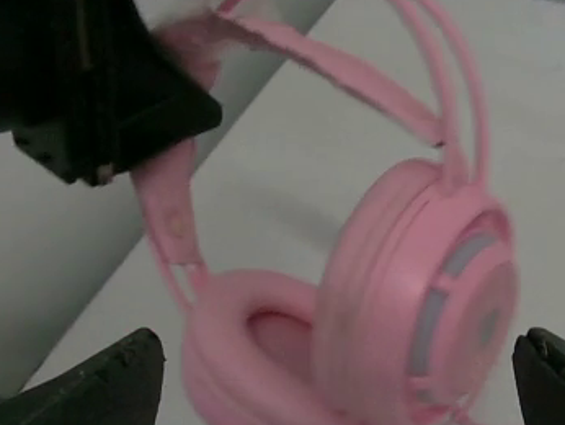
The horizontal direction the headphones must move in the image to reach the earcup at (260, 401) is left.
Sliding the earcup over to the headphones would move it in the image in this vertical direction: up.
